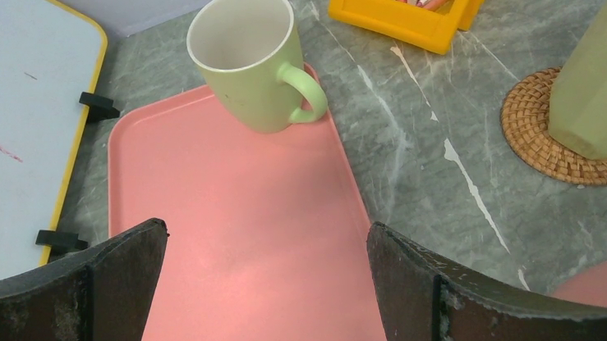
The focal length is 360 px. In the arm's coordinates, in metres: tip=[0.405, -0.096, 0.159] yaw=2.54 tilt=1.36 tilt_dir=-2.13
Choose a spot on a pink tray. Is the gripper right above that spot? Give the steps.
Pink tray: at (264, 312)
Where the gripper would land: (310, 287)
Error right in the image ≈ -0.036 m
Error up in the image ≈ -0.016 m
Image right, in the arm's axes = (cos(yaw), sin(yaw)) = (cos(2.54), sin(2.54)) = (-0.824, 0.566)
Image up, in the arm's axes = (-sin(yaw), cos(yaw)) = (-0.566, -0.824)
Move = error right * image right + error up * image up = -0.036 * (-0.824, 0.566) + (-0.016) * (-0.566, -0.824) = (0.039, -0.007) m
Target = tip + move = (0.405, -0.096) + (0.039, -0.007) = (0.444, -0.103) m
Distance to move = sqrt(0.039^2 + (-0.007)^2) = 0.040 m
Lined up (within 0.02 m)? 0.040 >= 0.02, so no
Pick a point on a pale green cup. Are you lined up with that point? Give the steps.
Pale green cup: at (242, 42)
Where the gripper would land: (310, 287)
Error right in the image ≈ -0.041 m
Error up in the image ≈ 0.190 m
Image right, in the arm's axes = (cos(yaw), sin(yaw)) = (cos(2.54), sin(2.54)) = (-0.824, 0.566)
Image up, in the arm's axes = (-sin(yaw), cos(yaw)) = (-0.566, -0.824)
Move = error right * image right + error up * image up = -0.041 * (-0.824, 0.566) + 0.190 * (-0.566, -0.824) = (-0.074, -0.180) m
Target = tip + move = (0.405, -0.096) + (-0.074, -0.180) = (0.331, -0.276) m
Distance to move = sqrt((-0.074)^2 + (-0.180)^2) = 0.195 m
Lined up (within 0.02 m)? 0.195 >= 0.02, so no
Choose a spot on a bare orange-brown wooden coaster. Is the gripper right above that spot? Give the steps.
Bare orange-brown wooden coaster: at (578, 170)
Where the gripper would land: (310, 287)
Error right in the image ≈ 0.203 m
Error up in the image ≈ 0.077 m
Image right, in the arm's axes = (cos(yaw), sin(yaw)) = (cos(2.54), sin(2.54)) = (-0.824, 0.566)
Image up, in the arm's axes = (-sin(yaw), cos(yaw)) = (-0.566, -0.824)
Move = error right * image right + error up * image up = 0.203 * (-0.824, 0.566) + 0.077 * (-0.566, -0.824) = (-0.211, 0.051) m
Target = tip + move = (0.405, -0.096) + (-0.211, 0.051) = (0.194, -0.045) m
Distance to move = sqrt((-0.211)^2 + 0.051^2) = 0.217 m
Lined up (within 0.02 m)? 0.217 >= 0.02, so no
